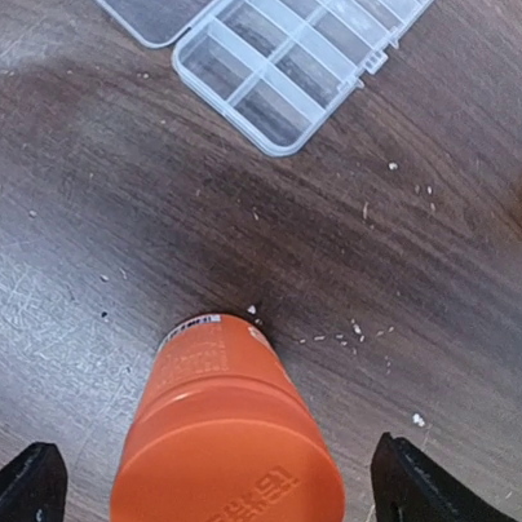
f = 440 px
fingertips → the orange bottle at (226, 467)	1.8 cm.
